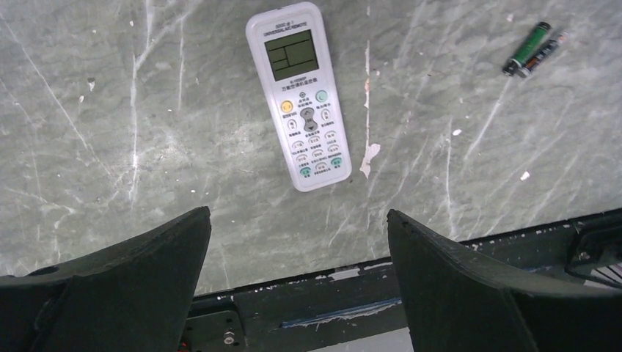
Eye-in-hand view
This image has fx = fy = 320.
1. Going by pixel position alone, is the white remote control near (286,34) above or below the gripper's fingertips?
above
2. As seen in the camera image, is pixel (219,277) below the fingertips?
yes
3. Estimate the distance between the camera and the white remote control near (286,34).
19.8 cm
